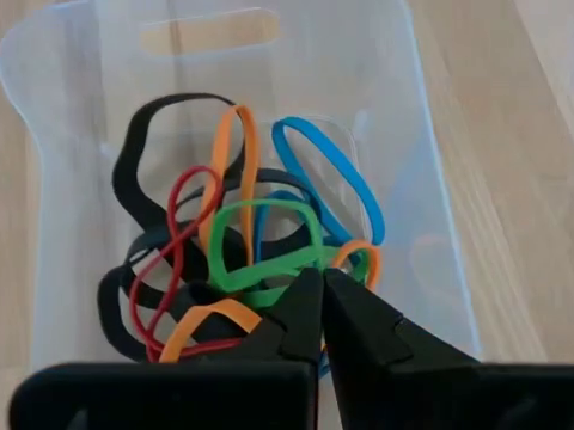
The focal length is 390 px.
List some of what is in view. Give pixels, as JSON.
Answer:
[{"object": "green rubber band", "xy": [261, 244]}]

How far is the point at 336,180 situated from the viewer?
195 mm

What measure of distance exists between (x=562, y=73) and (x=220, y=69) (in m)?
0.18

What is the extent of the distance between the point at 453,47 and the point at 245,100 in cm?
11.6

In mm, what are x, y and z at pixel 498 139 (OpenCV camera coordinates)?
(106, -38, 195)

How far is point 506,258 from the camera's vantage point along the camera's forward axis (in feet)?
0.59

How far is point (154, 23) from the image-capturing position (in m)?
0.23

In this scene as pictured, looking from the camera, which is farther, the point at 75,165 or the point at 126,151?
the point at 75,165

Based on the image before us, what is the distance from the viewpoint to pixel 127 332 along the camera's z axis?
0.17 m

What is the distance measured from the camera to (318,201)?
17.8 centimetres

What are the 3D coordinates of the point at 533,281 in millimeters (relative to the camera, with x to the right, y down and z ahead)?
(113, 30, 177)

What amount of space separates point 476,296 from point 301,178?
9.7 cm

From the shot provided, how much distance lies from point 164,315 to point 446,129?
0.16 m

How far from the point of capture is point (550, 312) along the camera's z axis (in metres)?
0.17

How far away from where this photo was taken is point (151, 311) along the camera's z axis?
0.536ft

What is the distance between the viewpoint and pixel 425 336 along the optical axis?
6.7 centimetres

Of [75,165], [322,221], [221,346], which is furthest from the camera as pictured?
[75,165]

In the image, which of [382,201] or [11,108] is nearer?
[382,201]
